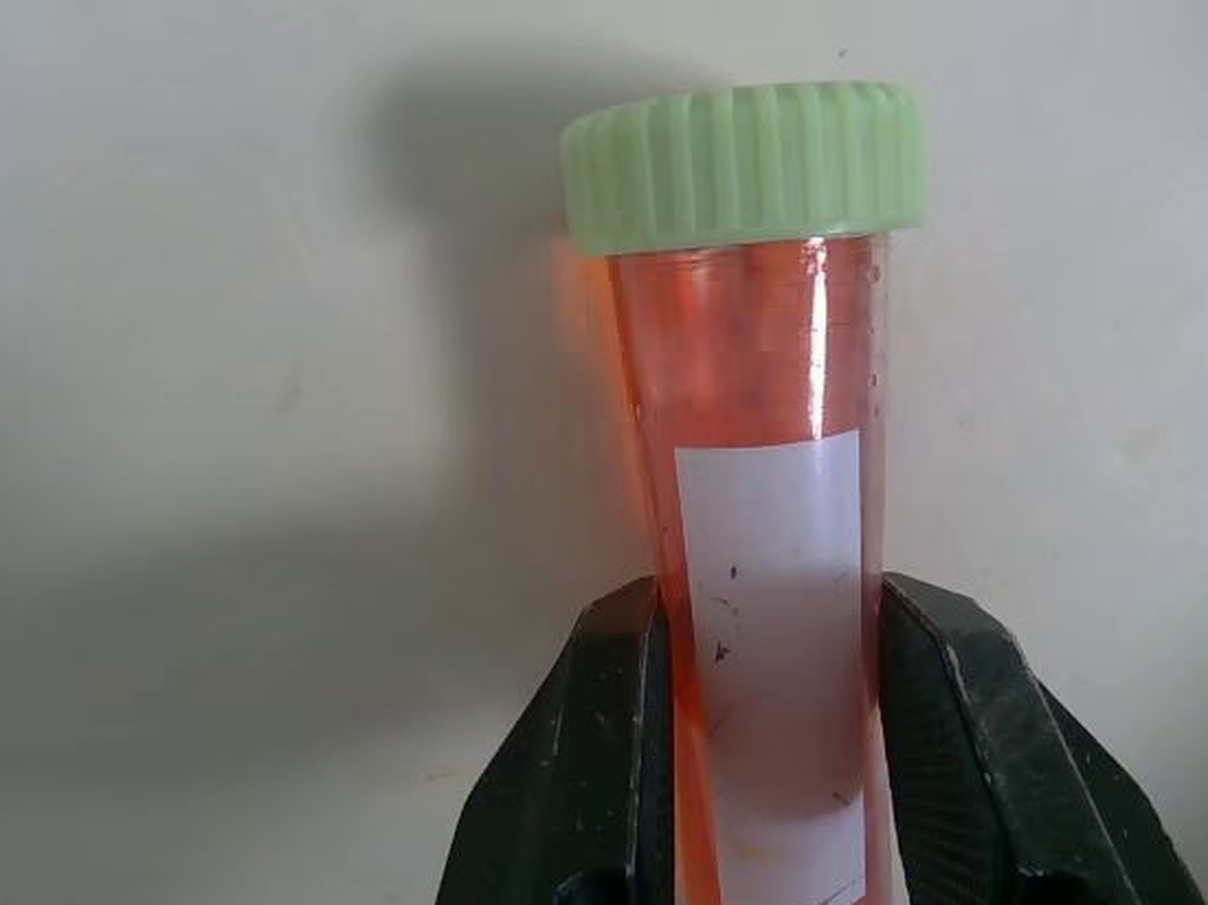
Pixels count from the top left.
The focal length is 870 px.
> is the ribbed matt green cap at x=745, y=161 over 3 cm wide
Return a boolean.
False
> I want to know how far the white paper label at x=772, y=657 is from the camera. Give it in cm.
8.7
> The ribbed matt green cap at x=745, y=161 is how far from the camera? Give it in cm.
7.0
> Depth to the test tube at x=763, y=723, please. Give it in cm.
9.0
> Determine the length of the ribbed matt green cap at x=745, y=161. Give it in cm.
3.3
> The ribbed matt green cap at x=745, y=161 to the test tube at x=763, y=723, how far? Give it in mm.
54
